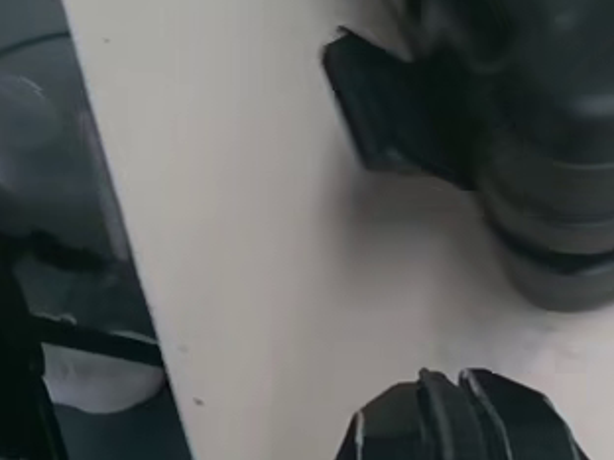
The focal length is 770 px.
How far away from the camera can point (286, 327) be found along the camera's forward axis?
15.2 cm

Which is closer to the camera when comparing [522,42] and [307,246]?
[522,42]

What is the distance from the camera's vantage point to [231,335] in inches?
6.13

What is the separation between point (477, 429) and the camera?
73mm

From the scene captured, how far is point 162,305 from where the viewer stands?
16.4 centimetres

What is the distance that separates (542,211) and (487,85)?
0.019 m

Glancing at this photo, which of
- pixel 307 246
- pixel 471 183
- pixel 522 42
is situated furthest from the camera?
pixel 307 246

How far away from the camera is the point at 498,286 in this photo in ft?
0.460

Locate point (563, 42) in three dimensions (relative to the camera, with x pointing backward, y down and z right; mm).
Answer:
(-95, -23, 31)

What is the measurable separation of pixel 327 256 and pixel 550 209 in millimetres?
58

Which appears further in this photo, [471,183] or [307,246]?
[307,246]

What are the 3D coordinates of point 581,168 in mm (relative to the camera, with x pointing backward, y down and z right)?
(-98, -8, 35)

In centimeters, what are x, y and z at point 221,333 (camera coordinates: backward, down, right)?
(-15.6, 2.1, -1.7)

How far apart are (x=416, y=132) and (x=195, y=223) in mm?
63

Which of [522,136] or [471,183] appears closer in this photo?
[522,136]

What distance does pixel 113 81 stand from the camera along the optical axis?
0.203 meters

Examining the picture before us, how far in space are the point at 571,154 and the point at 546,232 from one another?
0.020m

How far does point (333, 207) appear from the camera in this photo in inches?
6.34

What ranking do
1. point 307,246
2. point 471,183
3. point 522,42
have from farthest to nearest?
point 307,246 → point 471,183 → point 522,42

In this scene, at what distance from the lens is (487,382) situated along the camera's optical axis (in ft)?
0.266

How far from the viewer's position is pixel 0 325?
0.317m

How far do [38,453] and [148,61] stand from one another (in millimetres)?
186
